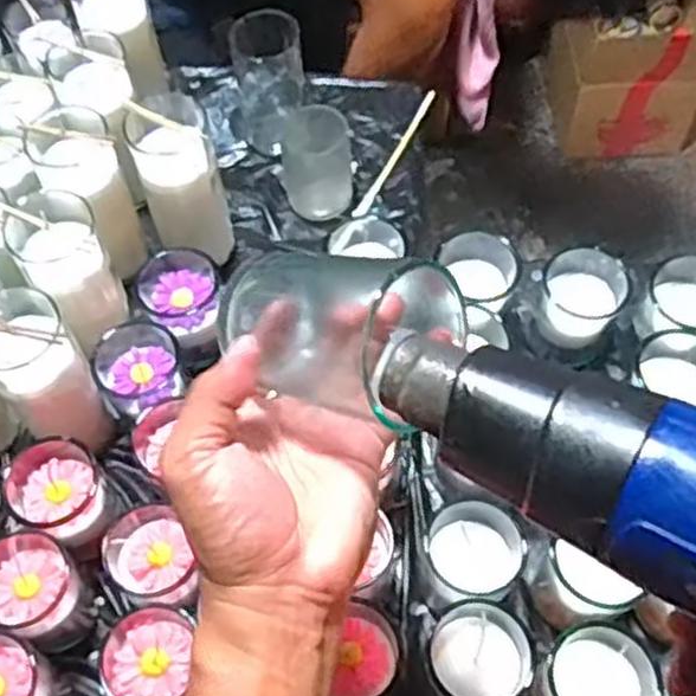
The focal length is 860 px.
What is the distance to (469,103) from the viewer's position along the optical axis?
1199 mm

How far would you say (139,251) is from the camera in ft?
2.664

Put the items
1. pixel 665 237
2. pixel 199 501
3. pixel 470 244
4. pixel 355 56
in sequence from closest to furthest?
1. pixel 199 501
2. pixel 470 244
3. pixel 355 56
4. pixel 665 237

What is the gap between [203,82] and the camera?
95.4cm

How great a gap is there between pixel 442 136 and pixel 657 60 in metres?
0.418

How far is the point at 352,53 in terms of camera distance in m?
1.076

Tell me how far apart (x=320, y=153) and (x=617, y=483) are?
2.013ft

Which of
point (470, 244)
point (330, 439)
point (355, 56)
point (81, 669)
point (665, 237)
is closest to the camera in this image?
point (330, 439)

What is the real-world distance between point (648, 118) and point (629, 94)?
8.5 cm

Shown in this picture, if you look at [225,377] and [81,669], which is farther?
[81,669]

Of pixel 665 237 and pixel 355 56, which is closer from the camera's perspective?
pixel 355 56

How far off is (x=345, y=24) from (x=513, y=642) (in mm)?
780

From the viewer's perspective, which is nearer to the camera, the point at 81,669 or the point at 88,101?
the point at 81,669

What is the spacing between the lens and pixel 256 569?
34.7 cm

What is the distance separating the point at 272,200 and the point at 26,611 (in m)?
0.456

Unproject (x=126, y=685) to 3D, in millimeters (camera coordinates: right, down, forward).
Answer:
(-151, 229, 574)

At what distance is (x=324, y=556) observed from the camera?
359 mm

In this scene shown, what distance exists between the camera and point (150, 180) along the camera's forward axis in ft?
2.385

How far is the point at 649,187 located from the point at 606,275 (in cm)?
111.0

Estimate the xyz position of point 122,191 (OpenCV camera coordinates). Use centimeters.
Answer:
(-20.8, -14.4, 78.6)

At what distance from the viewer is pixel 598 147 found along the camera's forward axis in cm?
174.8

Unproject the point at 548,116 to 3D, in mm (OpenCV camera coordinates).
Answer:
(422, -488, 1848)

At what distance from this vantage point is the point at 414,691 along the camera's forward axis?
635 millimetres
